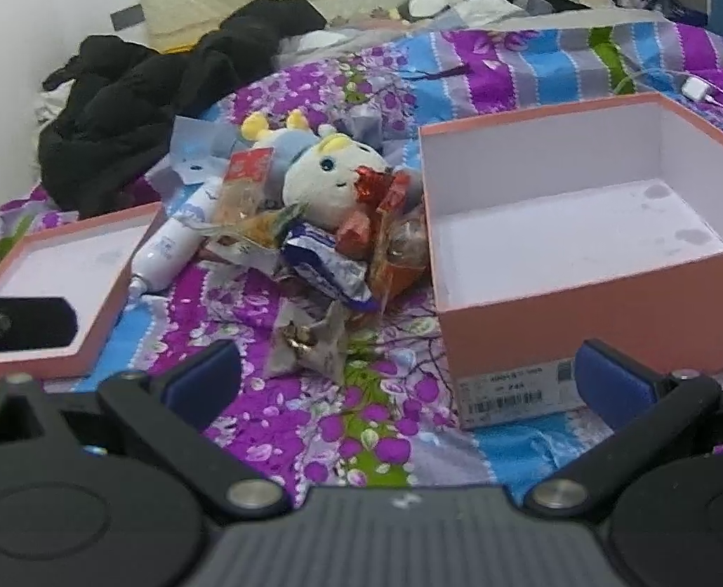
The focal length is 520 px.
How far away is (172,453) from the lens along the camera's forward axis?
0.070 meters

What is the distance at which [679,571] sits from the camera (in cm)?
4.1

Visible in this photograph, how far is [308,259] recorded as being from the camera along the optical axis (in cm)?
49.3

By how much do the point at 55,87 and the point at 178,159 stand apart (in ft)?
5.253

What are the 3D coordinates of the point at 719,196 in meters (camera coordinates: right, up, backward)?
(0.374, 0.091, -0.446)

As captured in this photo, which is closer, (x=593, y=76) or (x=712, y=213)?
(x=712, y=213)

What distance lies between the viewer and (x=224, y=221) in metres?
0.670

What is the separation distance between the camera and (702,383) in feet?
0.259

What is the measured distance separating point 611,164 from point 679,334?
1.146 feet

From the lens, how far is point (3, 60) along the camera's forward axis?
1.542m

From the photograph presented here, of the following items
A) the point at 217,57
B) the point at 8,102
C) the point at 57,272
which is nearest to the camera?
the point at 57,272

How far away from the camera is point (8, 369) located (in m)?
0.523

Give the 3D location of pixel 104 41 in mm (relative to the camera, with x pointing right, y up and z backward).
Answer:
(-696, 630, -1134)

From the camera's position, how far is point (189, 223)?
0.678 m

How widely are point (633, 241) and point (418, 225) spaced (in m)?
0.240

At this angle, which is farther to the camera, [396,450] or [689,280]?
[396,450]

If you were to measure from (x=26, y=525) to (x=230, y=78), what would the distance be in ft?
3.232

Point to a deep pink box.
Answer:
[613,236]
